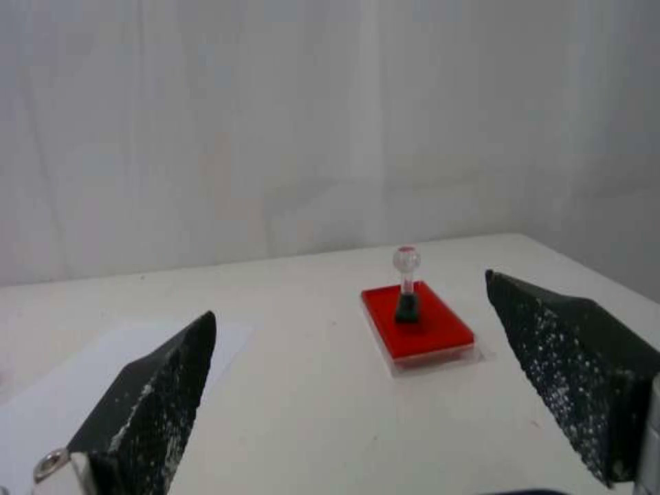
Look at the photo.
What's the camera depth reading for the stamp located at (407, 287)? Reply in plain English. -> The distance between the lens and the stamp located at (407, 287) is 38.7cm.
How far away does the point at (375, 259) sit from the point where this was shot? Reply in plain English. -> The camera is separated from the point at (375, 259) by 57.7cm.
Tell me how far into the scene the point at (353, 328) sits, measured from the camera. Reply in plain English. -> From where the picture was taken, the point at (353, 328) is about 40.9cm away.
